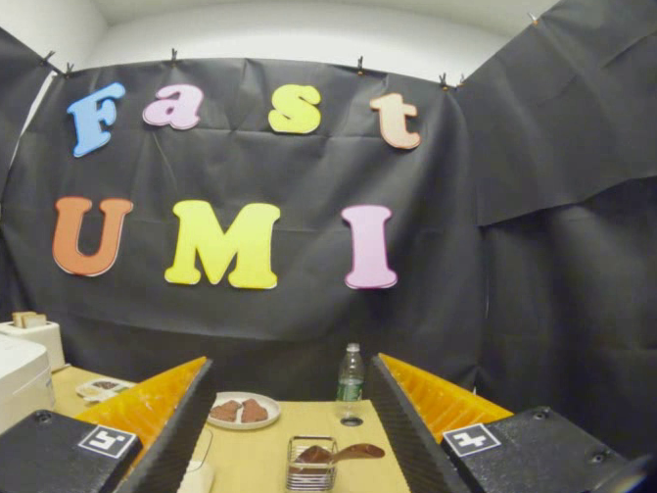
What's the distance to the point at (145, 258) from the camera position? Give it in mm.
Approximately 901 mm.

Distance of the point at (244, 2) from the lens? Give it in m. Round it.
Approximately 1.39 m.

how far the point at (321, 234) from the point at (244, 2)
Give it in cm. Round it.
Approximately 184 cm.

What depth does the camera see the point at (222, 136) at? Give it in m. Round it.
Approximately 1.04 m.

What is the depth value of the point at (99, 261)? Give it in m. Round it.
Approximately 0.85 m.

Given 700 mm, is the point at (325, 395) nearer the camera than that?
No.

